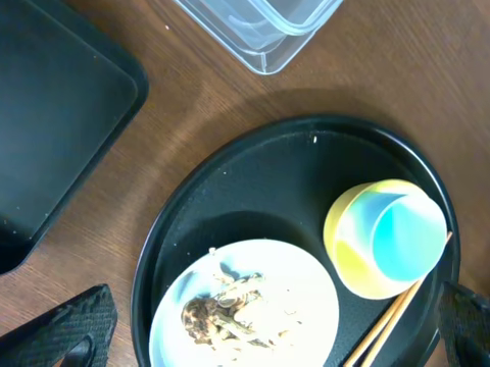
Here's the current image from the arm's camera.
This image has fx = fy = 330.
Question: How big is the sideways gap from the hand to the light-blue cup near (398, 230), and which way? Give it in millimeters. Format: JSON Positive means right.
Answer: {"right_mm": 118}

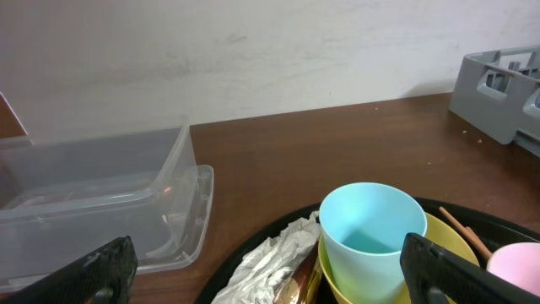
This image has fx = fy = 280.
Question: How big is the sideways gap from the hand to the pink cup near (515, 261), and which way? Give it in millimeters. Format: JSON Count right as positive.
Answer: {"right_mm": 154}

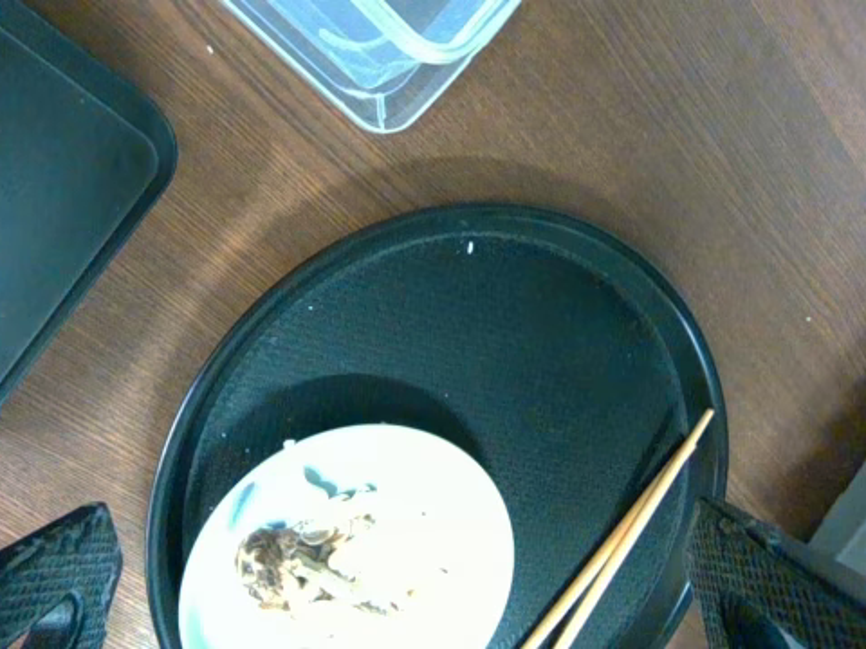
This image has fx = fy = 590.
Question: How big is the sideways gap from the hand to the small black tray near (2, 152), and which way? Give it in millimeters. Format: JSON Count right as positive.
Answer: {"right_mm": -180}

